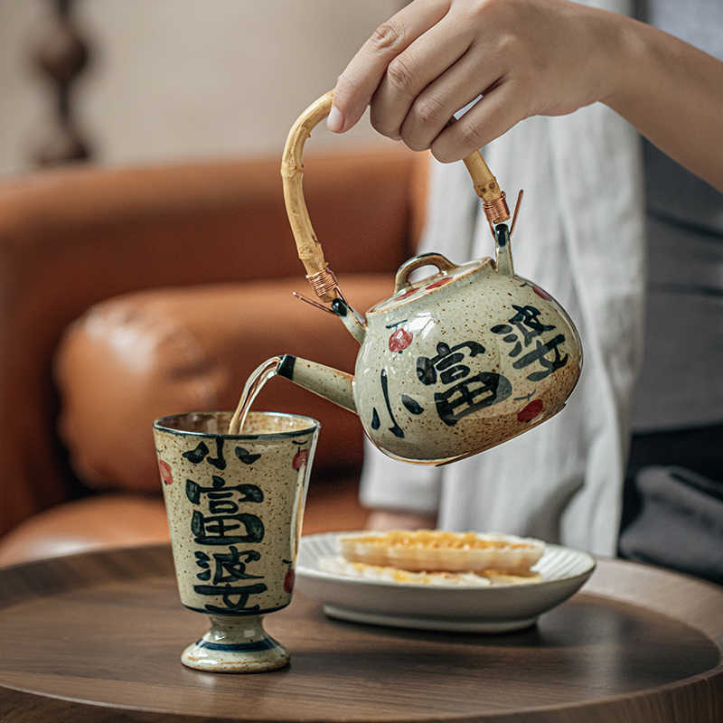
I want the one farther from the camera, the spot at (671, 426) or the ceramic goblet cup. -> The spot at (671, 426).
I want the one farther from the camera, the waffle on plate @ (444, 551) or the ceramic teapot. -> The waffle on plate.
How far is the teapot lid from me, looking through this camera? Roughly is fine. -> Around 812 millimetres.
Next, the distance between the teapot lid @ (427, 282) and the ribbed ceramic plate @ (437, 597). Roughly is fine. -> Around 185 millimetres.
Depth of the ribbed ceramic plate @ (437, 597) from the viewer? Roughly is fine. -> Around 887 millimetres.
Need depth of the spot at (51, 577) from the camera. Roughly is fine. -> Around 1013 millimetres.
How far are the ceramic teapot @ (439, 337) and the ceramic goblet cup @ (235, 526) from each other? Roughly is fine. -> Around 142 millimetres.
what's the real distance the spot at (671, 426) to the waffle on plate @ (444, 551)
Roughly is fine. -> Around 333 millimetres.
